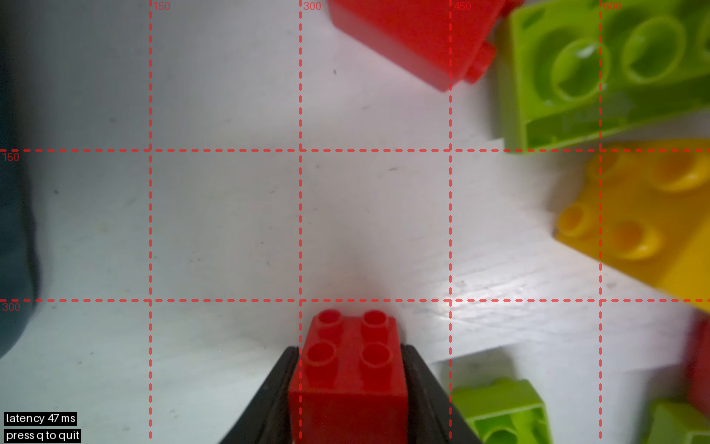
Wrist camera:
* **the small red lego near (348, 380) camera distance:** 70 millimeters
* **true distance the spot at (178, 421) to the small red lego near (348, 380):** 103 millimeters
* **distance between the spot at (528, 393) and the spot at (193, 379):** 133 millimeters
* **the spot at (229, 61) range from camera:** 78 millimeters
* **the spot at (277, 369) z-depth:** 80 millimeters
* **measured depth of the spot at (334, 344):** 76 millimeters
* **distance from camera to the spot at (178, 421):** 116 millimeters
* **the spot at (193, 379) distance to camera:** 109 millimeters
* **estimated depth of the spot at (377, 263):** 90 millimeters
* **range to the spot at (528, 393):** 87 millimeters
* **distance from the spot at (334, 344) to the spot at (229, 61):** 88 millimeters
